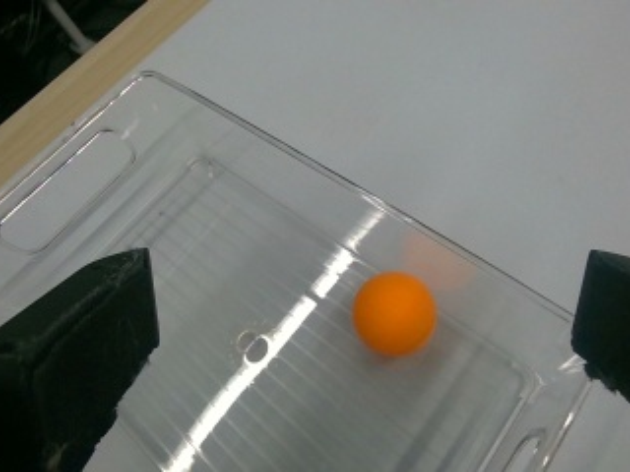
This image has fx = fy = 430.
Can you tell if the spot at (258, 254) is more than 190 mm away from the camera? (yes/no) yes
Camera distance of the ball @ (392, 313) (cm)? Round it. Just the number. 19
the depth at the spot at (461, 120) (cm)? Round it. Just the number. 28
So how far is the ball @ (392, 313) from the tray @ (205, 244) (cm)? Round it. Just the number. 14
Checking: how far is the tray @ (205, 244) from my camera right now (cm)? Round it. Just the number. 28
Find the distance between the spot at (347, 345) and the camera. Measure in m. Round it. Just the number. 0.23
